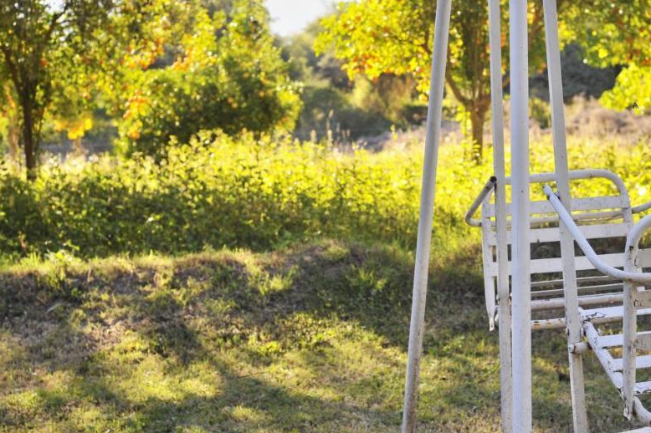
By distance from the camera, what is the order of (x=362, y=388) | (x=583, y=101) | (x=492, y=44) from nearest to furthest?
(x=492, y=44) < (x=362, y=388) < (x=583, y=101)

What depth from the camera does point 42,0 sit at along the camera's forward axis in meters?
10.1

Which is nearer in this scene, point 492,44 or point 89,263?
point 492,44

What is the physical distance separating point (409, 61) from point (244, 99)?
488cm

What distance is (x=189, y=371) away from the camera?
5.93m

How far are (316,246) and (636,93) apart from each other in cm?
828

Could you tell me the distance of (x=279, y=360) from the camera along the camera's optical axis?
241 inches

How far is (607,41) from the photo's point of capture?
12.2 metres

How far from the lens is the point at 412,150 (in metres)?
12.0

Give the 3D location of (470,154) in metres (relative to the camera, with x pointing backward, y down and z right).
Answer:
(-10.21, -0.66, 1.55)

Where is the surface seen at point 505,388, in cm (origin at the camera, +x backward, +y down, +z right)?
(-394, 70, 74)

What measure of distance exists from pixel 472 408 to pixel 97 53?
708cm

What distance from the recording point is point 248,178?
9.12 meters

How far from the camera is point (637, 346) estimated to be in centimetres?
275

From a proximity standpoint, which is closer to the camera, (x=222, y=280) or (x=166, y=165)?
(x=222, y=280)

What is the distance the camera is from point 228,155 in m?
10.4

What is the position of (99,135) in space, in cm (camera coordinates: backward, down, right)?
(-2815, -233, -648)

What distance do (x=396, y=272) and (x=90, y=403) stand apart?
8.91 feet

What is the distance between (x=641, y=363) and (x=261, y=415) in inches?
102

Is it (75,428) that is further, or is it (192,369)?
(192,369)

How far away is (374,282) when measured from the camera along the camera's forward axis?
7.15 m

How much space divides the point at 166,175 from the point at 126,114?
162 inches

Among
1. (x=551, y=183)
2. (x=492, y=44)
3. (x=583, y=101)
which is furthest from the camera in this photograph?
(x=583, y=101)
